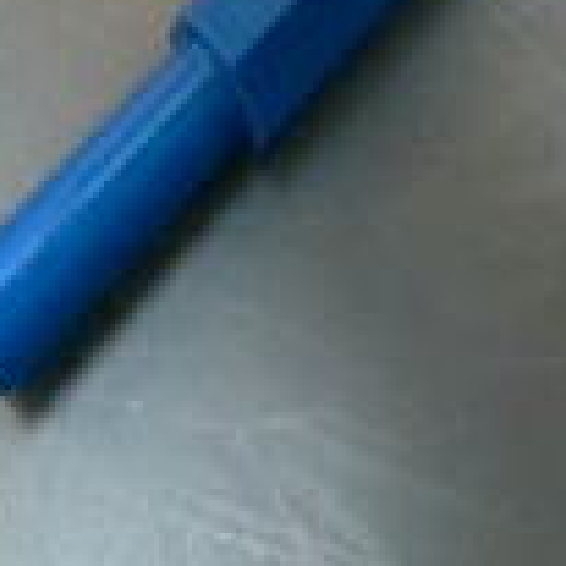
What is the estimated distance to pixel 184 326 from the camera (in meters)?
0.134

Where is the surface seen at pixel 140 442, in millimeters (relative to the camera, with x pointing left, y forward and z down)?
(20, 129, 17)

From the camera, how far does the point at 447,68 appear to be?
146mm

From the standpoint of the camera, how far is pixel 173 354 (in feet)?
0.437

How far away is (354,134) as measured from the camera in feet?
0.470

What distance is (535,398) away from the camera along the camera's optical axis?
0.126 meters

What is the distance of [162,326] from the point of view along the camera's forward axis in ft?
0.442

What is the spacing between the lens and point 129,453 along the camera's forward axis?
129 mm

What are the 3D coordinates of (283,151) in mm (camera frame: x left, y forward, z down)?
(0, 143, -17)

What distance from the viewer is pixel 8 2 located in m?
0.159

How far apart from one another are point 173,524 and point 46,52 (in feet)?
0.222

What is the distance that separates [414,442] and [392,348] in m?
0.011

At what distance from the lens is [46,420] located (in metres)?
0.132

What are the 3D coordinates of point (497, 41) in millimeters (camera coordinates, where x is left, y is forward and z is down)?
(-38, 147, -32)

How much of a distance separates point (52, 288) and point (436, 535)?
59 mm

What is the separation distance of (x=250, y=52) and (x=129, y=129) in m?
0.019

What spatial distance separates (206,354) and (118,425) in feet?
0.047

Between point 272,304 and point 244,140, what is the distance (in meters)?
0.021
